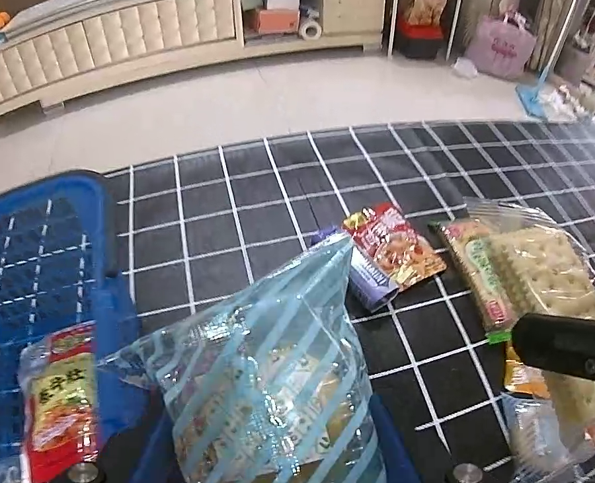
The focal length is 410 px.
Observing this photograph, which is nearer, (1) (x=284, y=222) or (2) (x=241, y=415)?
(2) (x=241, y=415)

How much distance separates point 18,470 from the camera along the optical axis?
186 mm

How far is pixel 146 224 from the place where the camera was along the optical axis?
36.3 centimetres

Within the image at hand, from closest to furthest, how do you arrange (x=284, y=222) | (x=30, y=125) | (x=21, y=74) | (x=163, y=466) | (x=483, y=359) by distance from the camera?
(x=163, y=466)
(x=483, y=359)
(x=284, y=222)
(x=21, y=74)
(x=30, y=125)

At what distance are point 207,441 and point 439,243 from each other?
0.305 m

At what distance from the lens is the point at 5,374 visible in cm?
25.8

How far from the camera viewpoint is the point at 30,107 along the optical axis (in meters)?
1.384

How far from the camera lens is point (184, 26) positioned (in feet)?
4.199

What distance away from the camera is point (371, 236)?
1.151 ft

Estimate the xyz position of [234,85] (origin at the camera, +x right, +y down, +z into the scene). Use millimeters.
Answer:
(-217, -564, 1370)

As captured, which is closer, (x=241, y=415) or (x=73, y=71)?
(x=241, y=415)

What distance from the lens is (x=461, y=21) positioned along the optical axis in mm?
1474

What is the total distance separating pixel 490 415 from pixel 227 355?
239 mm

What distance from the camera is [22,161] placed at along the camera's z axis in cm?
115.2

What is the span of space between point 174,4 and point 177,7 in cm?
1.7

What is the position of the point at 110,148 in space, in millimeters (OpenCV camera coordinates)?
(-579, -306, 1159)

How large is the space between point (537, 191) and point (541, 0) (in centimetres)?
167.2

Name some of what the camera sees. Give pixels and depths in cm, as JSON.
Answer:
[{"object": "cream TV cabinet", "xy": [166, 30], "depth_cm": 126.8}]
